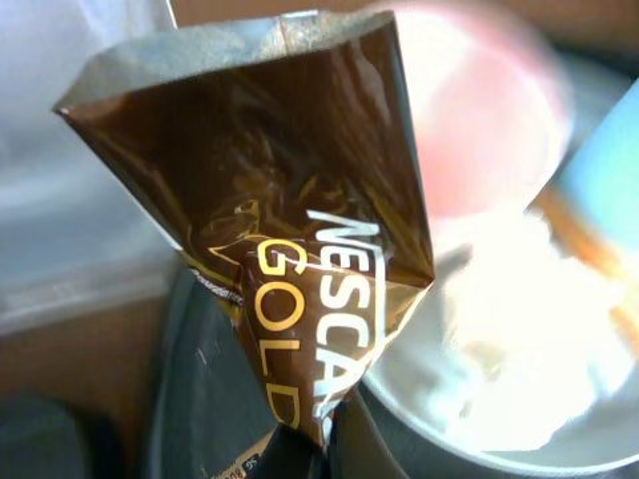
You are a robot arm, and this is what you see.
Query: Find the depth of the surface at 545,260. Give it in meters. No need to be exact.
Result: 0.20 m.
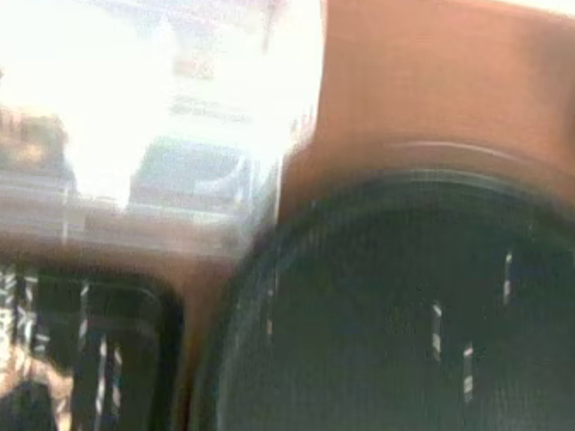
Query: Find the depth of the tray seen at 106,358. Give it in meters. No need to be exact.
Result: 0.27 m.
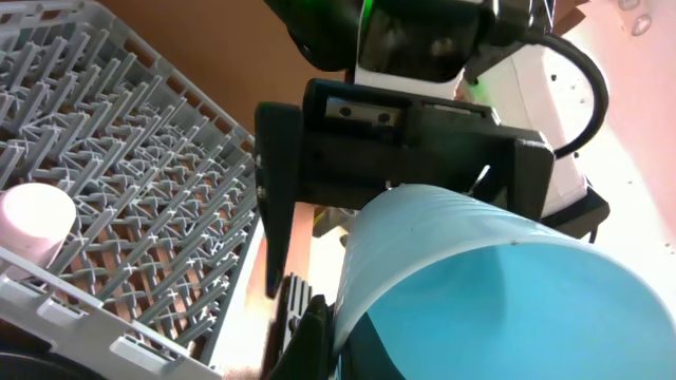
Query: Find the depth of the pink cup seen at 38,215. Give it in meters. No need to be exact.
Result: 0.31 m.
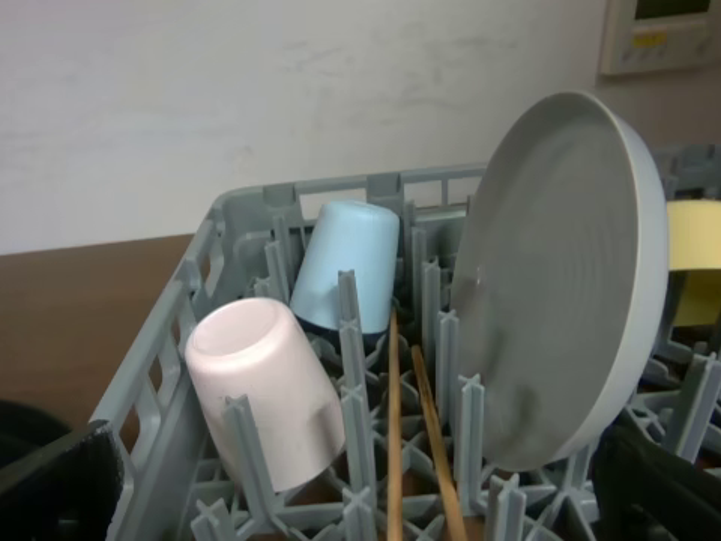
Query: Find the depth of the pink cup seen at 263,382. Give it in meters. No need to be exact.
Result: 0.23 m.
